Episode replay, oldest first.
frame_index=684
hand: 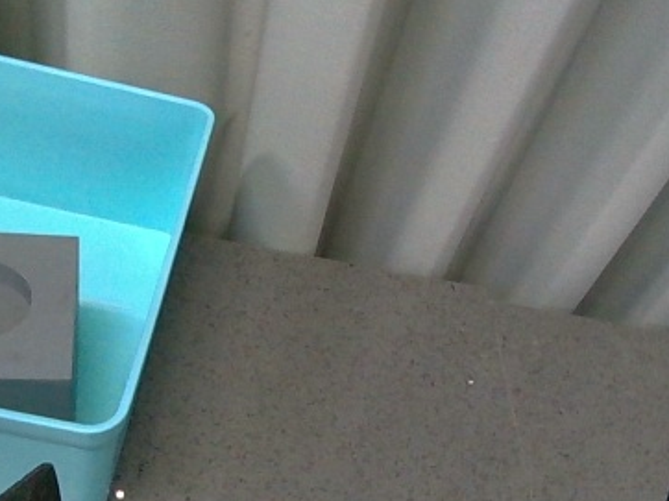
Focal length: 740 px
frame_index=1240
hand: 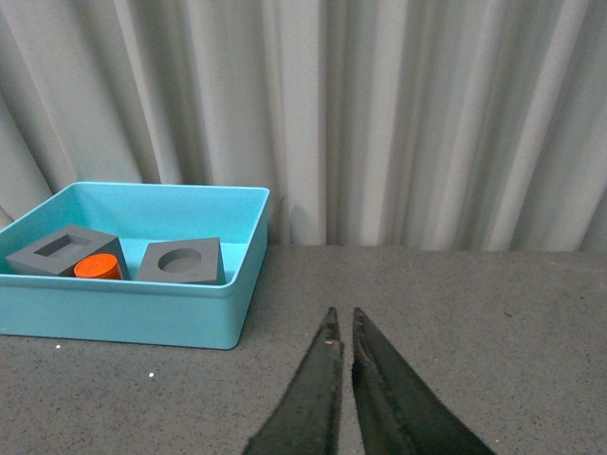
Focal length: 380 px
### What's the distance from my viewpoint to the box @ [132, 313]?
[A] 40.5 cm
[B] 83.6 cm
A

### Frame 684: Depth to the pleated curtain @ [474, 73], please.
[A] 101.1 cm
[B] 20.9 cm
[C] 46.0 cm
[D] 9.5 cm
C

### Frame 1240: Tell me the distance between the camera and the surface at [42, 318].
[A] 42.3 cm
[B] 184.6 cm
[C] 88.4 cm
A

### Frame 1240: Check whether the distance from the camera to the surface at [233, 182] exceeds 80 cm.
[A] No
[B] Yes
A

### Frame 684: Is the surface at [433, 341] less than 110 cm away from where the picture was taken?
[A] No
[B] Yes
B

